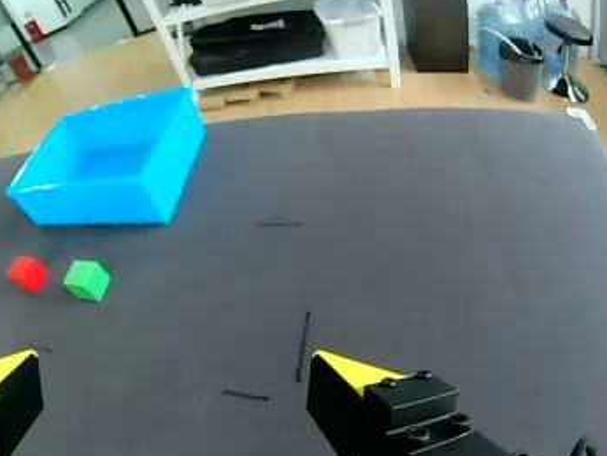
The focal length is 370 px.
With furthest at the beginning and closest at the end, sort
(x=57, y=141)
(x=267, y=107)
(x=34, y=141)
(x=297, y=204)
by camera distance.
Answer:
(x=34, y=141) > (x=267, y=107) > (x=57, y=141) > (x=297, y=204)

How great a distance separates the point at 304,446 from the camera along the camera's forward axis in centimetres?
22.4

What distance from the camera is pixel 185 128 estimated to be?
403mm

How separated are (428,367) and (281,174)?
24.8 centimetres

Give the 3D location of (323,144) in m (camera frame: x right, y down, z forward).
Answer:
(0.026, -0.094, 0.422)

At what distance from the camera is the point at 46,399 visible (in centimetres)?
25.4

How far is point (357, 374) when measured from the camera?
95 mm

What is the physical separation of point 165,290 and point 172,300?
0.016 metres

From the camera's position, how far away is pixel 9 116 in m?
2.643

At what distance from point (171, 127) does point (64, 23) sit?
3994 millimetres

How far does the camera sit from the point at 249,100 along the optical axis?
185.9 cm

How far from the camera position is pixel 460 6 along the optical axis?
1473 mm

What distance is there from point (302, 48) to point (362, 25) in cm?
34.0

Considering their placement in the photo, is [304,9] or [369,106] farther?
[304,9]

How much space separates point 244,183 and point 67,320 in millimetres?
240

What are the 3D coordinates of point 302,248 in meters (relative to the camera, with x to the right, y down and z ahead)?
(-0.001, 0.018, 0.334)

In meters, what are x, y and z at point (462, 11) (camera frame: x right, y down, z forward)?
(0.871, -1.016, 1.491)

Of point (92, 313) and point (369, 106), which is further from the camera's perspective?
point (369, 106)

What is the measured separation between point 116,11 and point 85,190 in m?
3.682

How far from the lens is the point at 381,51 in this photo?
65.37 inches

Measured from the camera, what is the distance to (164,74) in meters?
2.279

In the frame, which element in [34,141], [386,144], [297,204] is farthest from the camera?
[34,141]
